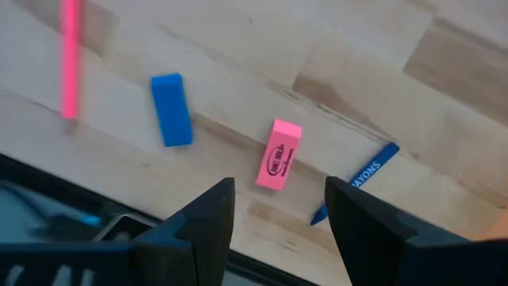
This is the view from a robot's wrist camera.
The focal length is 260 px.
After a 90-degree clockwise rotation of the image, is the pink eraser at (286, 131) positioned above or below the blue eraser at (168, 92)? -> below
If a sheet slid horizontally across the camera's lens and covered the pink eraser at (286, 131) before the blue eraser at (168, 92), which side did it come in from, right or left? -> right
